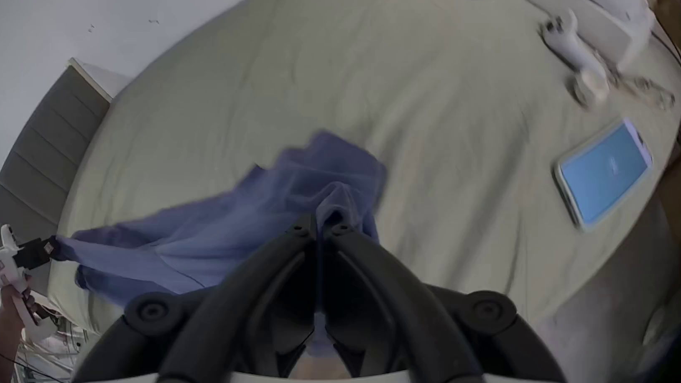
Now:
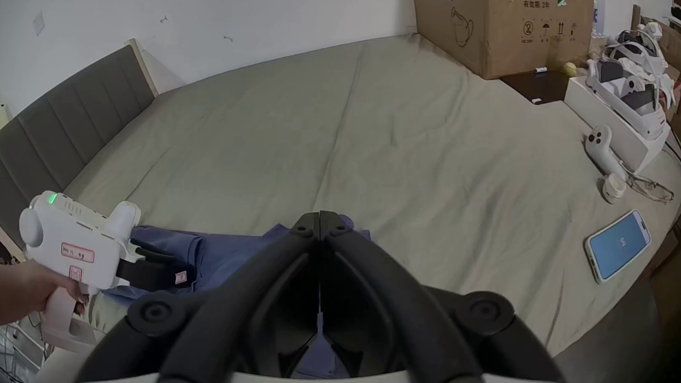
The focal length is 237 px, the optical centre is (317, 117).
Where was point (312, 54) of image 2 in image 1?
[236, 7]
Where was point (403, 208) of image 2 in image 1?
[297, 151]
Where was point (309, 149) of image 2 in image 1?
[218, 108]
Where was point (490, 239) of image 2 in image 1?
[402, 177]
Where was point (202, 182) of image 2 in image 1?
[140, 172]
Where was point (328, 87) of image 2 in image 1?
[243, 37]
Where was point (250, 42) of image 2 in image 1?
[175, 16]
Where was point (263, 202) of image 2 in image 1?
[180, 175]
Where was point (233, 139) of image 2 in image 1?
[161, 120]
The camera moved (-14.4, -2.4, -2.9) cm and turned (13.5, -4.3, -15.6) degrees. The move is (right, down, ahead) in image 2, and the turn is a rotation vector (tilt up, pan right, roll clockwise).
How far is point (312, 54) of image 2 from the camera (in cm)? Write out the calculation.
Same point in image 1: (236, 7)
Lens distortion: too large to triangulate
Depth ~ 105.1 cm
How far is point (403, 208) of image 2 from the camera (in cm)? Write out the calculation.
Same point in image 1: (297, 151)
Lens distortion: too large to triangulate
Depth ~ 30.5 cm
